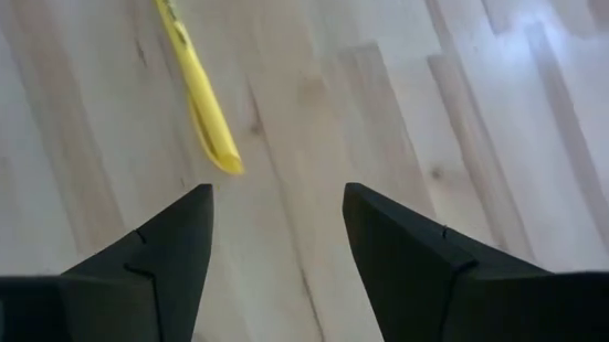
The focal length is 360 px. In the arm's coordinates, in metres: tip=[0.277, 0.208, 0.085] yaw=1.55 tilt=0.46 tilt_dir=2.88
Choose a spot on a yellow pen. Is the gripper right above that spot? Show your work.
Yellow pen: at (207, 116)
Where the gripper would land: (253, 189)
Error right in the image: about -0.027 m
Error up in the image: about 0.039 m
Image right, in the arm's axes = (cos(yaw), sin(yaw)) = (cos(1.55), sin(1.55)) = (0.021, 1.000)
Image up, in the arm's axes = (-sin(yaw), cos(yaw)) = (-1.000, 0.021)
Move = error right * image right + error up * image up = -0.027 * (0.021, 1.000) + 0.039 * (-1.000, 0.021) = (-0.040, -0.026) m
Goal = tip + move = (0.277, 0.208) + (-0.040, -0.026) = (0.237, 0.182) m
Distance to move = sqrt((-0.040)^2 + (-0.026)^2) = 0.048 m
Lined up (within 0.02 m)? 0.048 >= 0.02, so no
